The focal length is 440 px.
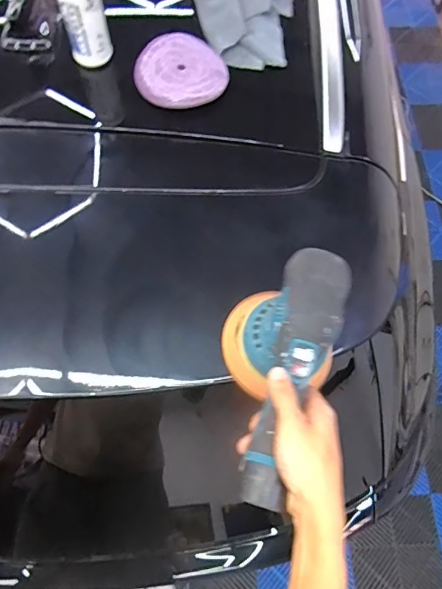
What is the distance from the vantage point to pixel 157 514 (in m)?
0.974

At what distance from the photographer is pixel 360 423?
1.014 m

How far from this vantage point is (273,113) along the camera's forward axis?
28.45 inches

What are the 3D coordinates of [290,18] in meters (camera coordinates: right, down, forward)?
(0.126, -0.500, 0.800)

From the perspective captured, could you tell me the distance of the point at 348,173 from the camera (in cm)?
72.0

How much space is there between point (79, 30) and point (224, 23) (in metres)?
0.239

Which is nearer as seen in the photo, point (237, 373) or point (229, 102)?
point (237, 373)

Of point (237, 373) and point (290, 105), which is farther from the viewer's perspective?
point (290, 105)

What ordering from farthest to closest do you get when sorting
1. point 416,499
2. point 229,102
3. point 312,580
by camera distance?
1. point 416,499
2. point 229,102
3. point 312,580

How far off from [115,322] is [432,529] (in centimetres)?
193.9

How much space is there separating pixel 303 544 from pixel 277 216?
42.7cm

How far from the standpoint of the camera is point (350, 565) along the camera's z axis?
1867 mm

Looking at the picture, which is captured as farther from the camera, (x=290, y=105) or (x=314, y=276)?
(x=290, y=105)

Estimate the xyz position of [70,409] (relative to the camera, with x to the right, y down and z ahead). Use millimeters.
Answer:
(-330, 254, 968)

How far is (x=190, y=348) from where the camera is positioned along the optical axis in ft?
2.042

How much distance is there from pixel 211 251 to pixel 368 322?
0.815 ft

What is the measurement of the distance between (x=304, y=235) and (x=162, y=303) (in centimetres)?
23.3

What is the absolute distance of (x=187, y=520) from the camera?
1.411 metres

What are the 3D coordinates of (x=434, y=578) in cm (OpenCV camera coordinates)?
(88.4, 117.7, 182.7)

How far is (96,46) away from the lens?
692mm

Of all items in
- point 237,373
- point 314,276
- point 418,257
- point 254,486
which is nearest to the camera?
point 254,486

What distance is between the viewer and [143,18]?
1.876m

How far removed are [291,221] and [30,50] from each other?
55.6 centimetres
